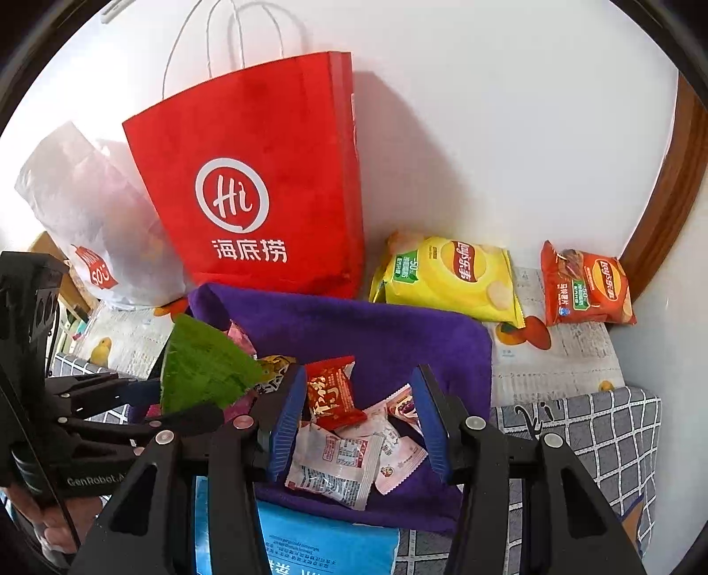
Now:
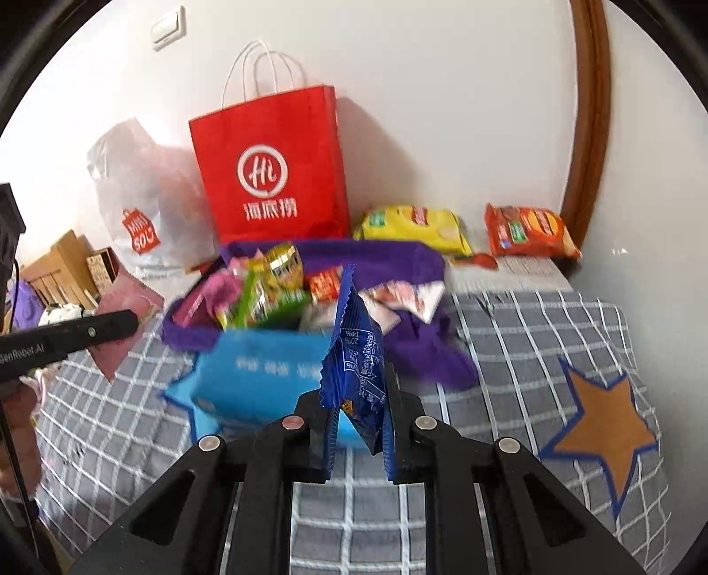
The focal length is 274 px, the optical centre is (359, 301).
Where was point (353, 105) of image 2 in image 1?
[380, 86]
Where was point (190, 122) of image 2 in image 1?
[124, 124]
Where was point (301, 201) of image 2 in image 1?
[292, 243]
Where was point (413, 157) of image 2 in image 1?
[464, 172]
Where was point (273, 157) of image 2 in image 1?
[245, 177]
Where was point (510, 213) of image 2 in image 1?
[574, 264]
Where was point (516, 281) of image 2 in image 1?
[569, 373]
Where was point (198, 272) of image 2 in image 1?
[169, 318]
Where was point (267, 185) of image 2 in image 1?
[240, 217]
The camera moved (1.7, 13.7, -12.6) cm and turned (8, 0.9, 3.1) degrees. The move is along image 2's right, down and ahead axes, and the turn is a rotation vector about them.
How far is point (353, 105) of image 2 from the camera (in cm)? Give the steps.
In image 1: (380, 86)
Lens distortion: too large to triangulate
Estimated depth ≈ 37.6 cm
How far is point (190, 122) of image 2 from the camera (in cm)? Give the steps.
In image 1: (124, 124)
Lens distortion: too large to triangulate
Estimated depth ≈ 29.7 cm
